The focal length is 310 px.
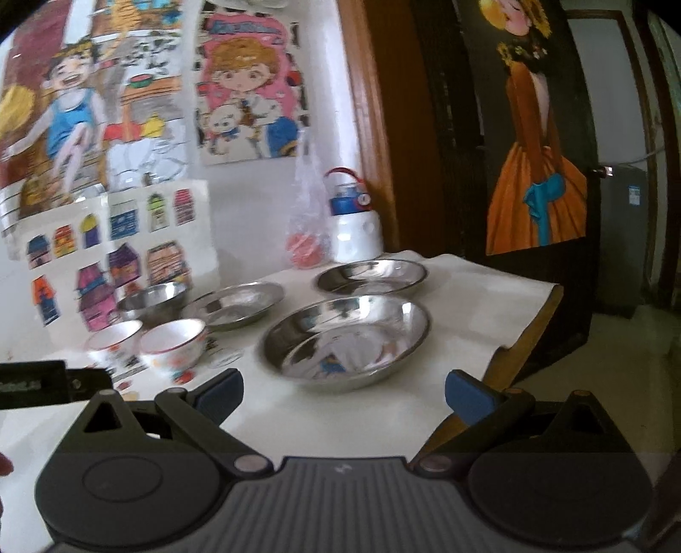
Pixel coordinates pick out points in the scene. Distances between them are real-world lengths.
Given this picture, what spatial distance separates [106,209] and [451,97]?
83.3 centimetres

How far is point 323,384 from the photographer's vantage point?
23.9cm

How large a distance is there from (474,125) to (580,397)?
0.88m

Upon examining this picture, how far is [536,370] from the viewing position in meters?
1.12

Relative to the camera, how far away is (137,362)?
1.087 ft

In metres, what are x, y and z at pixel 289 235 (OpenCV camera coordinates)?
(-0.109, -0.120, 0.625)

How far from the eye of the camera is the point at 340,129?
0.67 m

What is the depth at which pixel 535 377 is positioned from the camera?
1.11 m

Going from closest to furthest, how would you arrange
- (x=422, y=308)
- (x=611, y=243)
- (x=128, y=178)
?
(x=422, y=308) < (x=128, y=178) < (x=611, y=243)

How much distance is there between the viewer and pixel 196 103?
0.46 metres

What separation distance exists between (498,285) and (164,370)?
44.1cm

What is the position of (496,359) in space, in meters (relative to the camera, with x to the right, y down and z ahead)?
(0.139, 0.059, 0.258)

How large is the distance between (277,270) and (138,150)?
0.37m

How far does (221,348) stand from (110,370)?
0.528ft

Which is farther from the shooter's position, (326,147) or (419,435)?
(326,147)

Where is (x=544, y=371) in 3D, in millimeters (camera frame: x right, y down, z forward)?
(863, 332, 1131)

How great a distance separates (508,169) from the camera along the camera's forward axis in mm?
799

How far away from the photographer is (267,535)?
0.119 feet

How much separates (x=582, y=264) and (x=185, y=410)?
1430 millimetres

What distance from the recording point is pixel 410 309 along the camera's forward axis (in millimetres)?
303

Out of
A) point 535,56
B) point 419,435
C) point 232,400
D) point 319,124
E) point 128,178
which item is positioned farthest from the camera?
point 535,56

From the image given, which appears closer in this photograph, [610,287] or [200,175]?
[200,175]

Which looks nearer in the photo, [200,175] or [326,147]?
[200,175]
